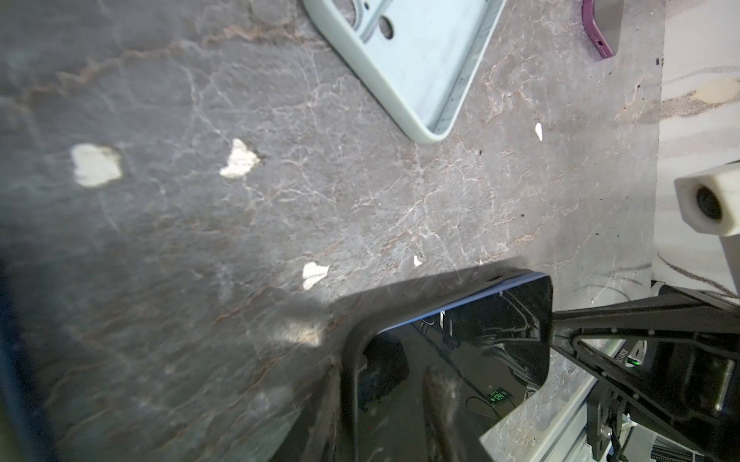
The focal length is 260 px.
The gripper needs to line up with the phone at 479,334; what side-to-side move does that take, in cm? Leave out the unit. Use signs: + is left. -5
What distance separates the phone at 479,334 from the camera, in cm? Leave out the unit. 13
